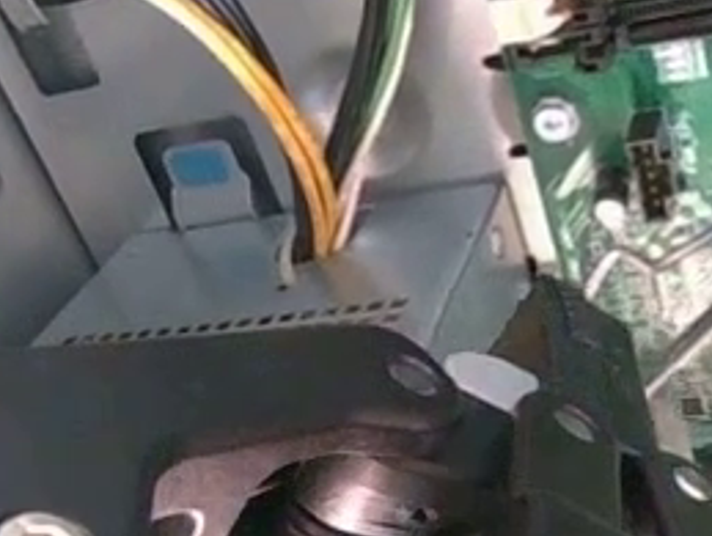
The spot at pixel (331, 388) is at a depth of 106 mm.
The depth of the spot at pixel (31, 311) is 243 mm.
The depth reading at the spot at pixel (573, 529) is 93 mm.
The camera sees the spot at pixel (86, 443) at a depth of 85 mm.
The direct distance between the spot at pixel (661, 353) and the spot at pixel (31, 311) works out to 133 mm.
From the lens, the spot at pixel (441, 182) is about 215 mm away.
